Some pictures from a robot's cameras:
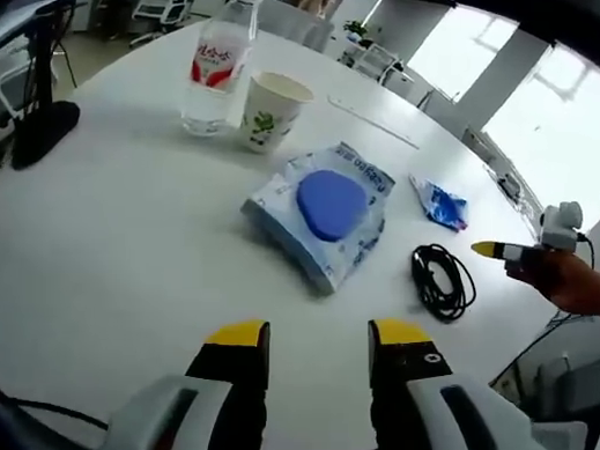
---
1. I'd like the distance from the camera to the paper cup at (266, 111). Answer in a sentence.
I'd estimate 22.4 cm.
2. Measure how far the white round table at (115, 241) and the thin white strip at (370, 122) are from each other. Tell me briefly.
About 54.5 cm, straight-line.
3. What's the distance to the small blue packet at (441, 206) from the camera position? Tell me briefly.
Approximately 40.0 cm.
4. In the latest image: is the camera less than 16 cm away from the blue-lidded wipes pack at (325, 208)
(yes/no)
No
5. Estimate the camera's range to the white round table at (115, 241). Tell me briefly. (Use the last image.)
About 14.3 cm from the camera.
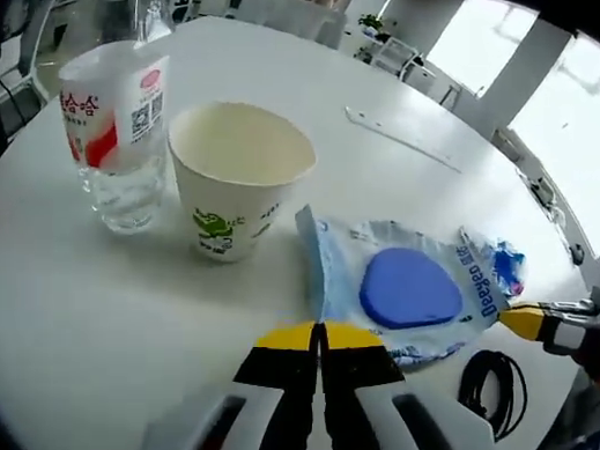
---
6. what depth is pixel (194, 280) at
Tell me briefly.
14.0 cm.
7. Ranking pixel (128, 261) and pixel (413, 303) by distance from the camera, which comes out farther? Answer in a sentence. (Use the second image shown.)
Pixel (413, 303) is the more distant one.
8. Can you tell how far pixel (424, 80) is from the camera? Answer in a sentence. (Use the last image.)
It's about 257.4 cm away.
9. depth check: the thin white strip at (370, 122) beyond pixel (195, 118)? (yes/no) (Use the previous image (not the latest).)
Yes
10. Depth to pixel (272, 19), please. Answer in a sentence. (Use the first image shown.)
Its depth is about 78.8 cm.
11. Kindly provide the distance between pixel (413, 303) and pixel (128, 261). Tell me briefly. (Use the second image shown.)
20.3 cm or so.
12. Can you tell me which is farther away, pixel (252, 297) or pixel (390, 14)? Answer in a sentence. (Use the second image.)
It would be pixel (390, 14).
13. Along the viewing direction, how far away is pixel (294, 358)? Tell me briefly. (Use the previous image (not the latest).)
Maybe 15.5 cm.
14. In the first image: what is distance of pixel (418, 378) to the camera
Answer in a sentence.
Its depth is about 6.1 cm.
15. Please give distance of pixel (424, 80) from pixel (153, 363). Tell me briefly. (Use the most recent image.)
Around 365.0 cm.
